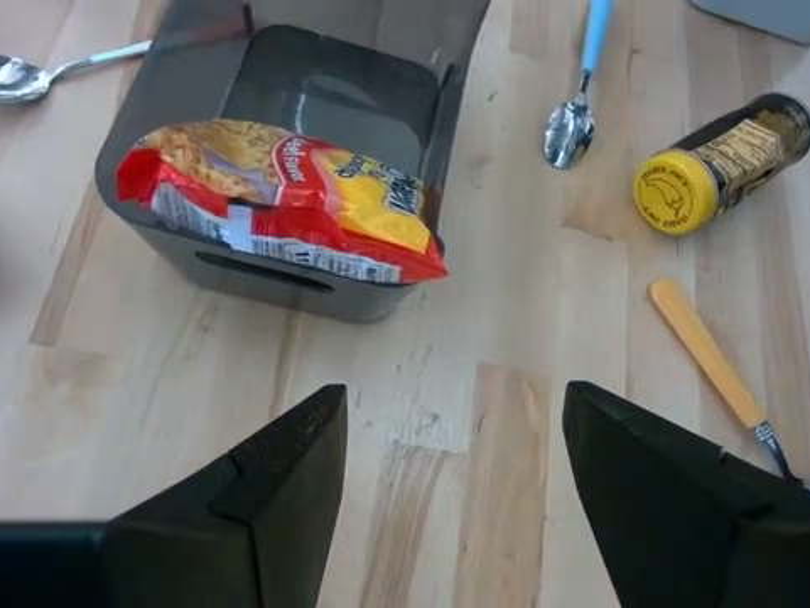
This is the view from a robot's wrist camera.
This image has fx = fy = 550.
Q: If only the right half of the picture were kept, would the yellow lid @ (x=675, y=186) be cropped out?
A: no
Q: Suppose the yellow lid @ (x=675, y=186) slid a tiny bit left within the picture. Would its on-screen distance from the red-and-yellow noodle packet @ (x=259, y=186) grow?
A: no
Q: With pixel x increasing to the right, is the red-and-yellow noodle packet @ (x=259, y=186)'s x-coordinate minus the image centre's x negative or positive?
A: negative
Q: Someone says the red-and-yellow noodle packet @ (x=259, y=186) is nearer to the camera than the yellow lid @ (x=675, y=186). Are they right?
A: yes
